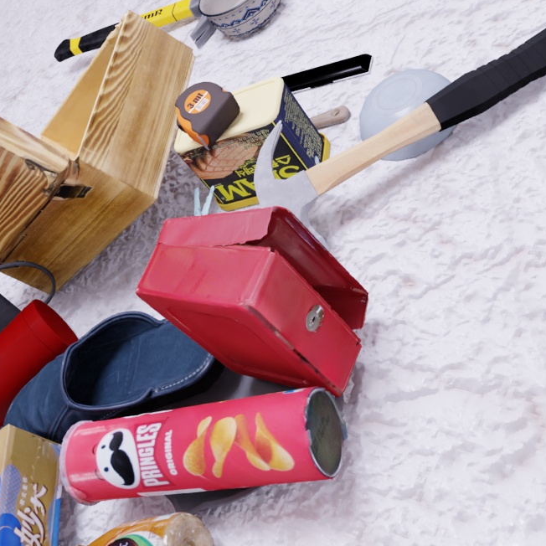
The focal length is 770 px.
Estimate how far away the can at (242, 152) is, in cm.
82.5
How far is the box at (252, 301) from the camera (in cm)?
61.5
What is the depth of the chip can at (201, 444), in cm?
61.8
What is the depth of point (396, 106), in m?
0.75
